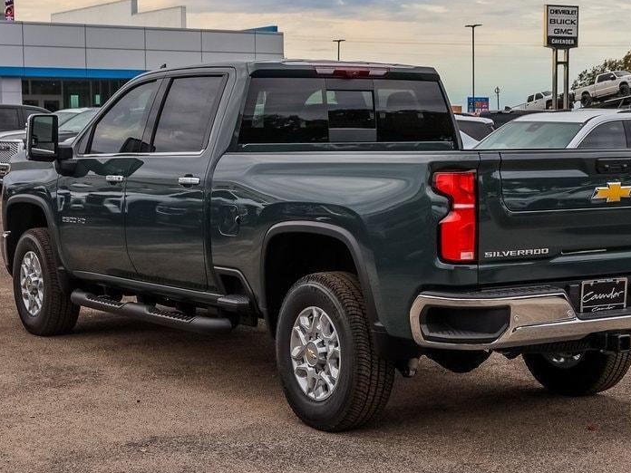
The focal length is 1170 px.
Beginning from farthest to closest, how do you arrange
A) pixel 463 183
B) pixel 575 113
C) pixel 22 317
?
pixel 575 113, pixel 22 317, pixel 463 183

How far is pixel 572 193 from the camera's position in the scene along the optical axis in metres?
5.64

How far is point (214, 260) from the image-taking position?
6897mm

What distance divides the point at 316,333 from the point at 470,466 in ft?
3.74

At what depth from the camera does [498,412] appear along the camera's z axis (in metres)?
6.58

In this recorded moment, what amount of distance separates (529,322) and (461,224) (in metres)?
0.56

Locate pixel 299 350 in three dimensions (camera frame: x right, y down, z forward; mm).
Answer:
(-84, 608, 6275)

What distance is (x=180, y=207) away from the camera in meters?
7.13

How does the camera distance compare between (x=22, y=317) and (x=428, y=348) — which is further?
(x=22, y=317)

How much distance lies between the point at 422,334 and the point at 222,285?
181 centimetres

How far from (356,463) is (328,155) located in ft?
5.33

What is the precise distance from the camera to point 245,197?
21.6ft

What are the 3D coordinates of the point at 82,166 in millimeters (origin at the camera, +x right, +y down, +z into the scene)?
(-1619, -490, 8242)

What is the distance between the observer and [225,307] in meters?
6.93

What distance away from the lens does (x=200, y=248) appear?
6994 mm

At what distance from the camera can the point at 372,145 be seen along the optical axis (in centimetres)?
749

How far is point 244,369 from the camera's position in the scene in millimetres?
7796

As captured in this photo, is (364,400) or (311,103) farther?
(311,103)

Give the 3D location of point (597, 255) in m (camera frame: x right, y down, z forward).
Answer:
(1.40, 0.09, 5.75)

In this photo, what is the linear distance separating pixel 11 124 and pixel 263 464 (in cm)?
2352

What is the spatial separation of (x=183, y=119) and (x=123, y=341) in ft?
7.08

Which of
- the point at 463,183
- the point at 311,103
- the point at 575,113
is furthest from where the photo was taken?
the point at 575,113

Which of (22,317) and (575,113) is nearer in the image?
(22,317)
